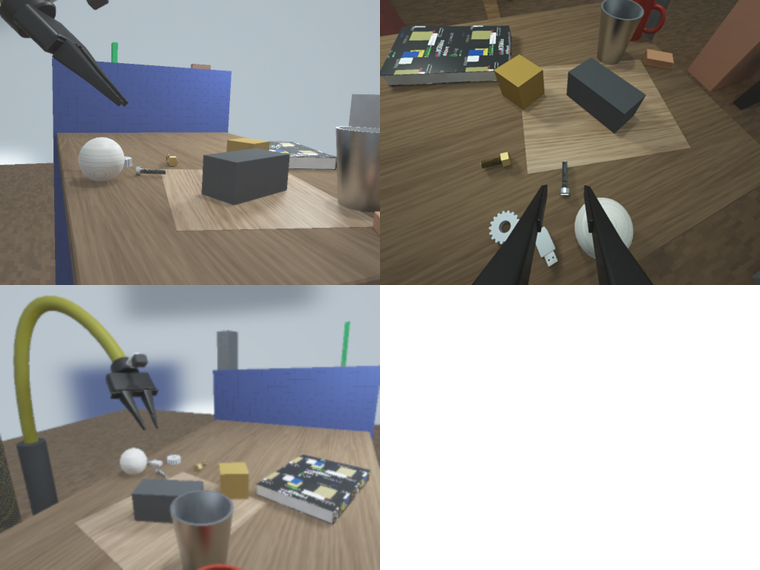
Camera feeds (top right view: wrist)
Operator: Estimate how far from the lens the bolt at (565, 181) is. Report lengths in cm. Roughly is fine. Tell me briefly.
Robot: In this image, the depth of the bolt at (565, 181) is roughly 26 cm.
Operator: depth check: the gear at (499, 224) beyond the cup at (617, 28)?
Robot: no
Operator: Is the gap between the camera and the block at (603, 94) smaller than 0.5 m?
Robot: yes
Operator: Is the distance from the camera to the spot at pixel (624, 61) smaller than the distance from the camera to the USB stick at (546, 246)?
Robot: no
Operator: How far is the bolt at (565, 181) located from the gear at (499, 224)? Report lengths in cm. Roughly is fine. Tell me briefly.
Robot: The estimated distance from the gear at (499, 224) to the bolt at (565, 181) is 10 cm.
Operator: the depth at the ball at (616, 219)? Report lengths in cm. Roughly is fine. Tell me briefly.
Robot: The ball at (616, 219) appears at a camera distance of 19 cm.
